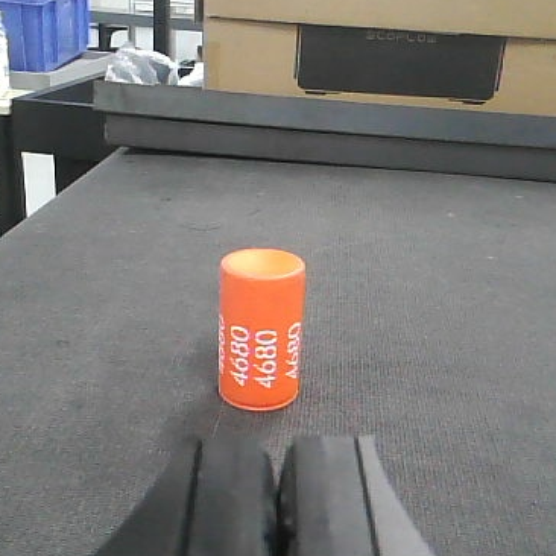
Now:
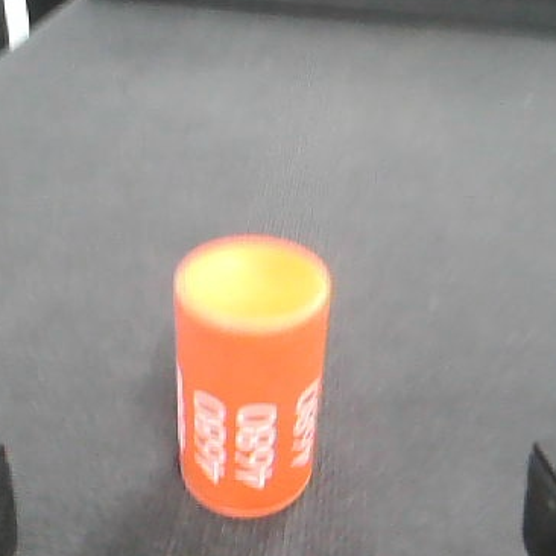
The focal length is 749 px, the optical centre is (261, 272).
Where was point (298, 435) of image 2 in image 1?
[289, 354]
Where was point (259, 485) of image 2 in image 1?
[267, 385]
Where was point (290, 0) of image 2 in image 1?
[276, 153]
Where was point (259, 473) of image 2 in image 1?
[267, 376]
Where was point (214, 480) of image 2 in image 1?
[242, 383]
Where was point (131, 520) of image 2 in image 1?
[192, 411]
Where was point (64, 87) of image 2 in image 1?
[116, 209]
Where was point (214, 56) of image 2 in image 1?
[221, 189]
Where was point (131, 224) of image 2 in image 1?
[173, 282]
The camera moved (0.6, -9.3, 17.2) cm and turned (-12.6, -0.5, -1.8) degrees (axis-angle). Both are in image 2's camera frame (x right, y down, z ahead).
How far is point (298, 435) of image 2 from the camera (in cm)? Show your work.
Match in image 1: (289, 354)
Lens distortion: small
Corrected for the turn = (289, 354) rotated by (12.6, 0.5, 1.8) degrees = (296, 190)
Disparity in y = 190 − 435 = -245 px
Pixels from centre = 190 − 272 = -82 px
Depth = (focal length × move down − pixels from centre × move ahead) ÷ disparity = (749 × (-9.3) − (-82) × 17.2) ÷ (-245) = (-6965.7 − (-1410.4)) ÷ (-245) = -5555.3 ÷ (-245) = 22.7 cm
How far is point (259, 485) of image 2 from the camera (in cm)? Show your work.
Match in image 1: (267, 385)
Lens distortion: small
Corrected for the turn = (267, 385) rotated by (12.6, 0.5, 1.8) degrees = (273, 220)
Disparity in y = 220 − 485 = -265 px
Pixels from centre = 220 − 272 = -52 px
Depth = (focal length × move down − pixels from centre × move ahead) ÷ disparity = (749 × (-9.3) − (-52) × 17.2) ÷ (-265) = (-6965.7 − (-894.4)) ÷ (-265) = -6071.3 ÷ (-265) = 22.9 cm
